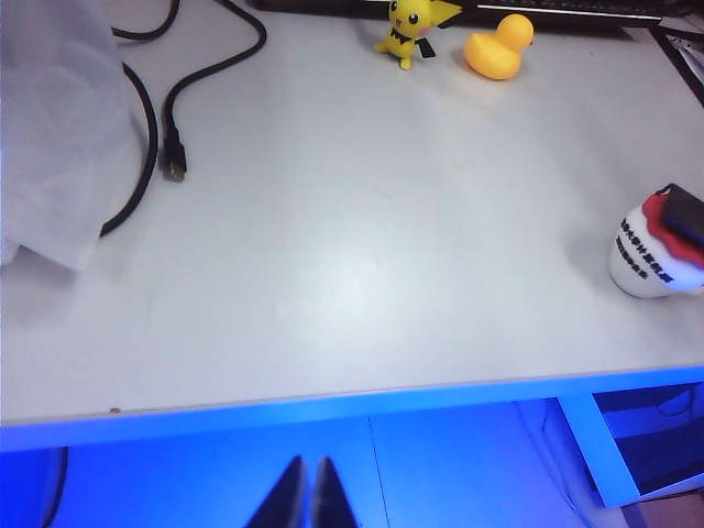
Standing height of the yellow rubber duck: 4 centimetres
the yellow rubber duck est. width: 4 centimetres
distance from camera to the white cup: 27 centimetres
